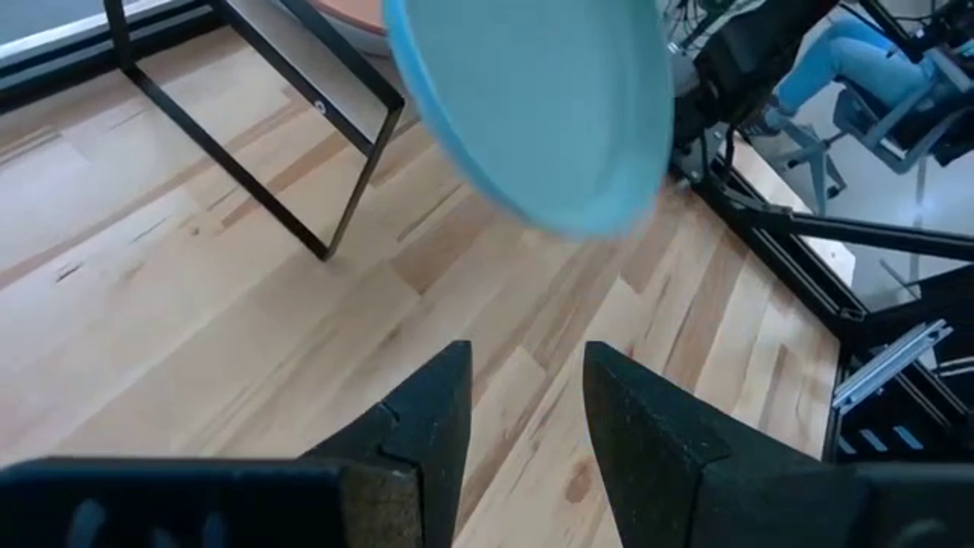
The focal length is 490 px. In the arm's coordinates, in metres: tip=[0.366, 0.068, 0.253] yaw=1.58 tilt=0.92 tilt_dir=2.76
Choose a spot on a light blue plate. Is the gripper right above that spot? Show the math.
Light blue plate: pixel (536, 75)
Where the gripper would land: (327, 473)
Error right in the picture ≈ 0.037 m
Error up in the picture ≈ 0.162 m
Picture right, in the arm's axes = (cos(yaw), sin(yaw)) = (cos(1.58), sin(1.58)) = (-0.009, 1.000)
Picture up, in the arm's axes = (-sin(yaw), cos(yaw)) = (-1.000, -0.009)
Move = error right * picture right + error up * picture up = 0.037 * (-0.009, 1.000) + 0.162 * (-1.000, -0.009) = (-0.162, 0.036) m
New position = tip + move = (0.366, 0.068) + (-0.162, 0.036) = (0.204, 0.104) m
Distance to move = sqrt((-0.162)^2 + 0.036^2) = 0.166 m
Lined up (within 0.02 m)? 0.166 >= 0.02, so no
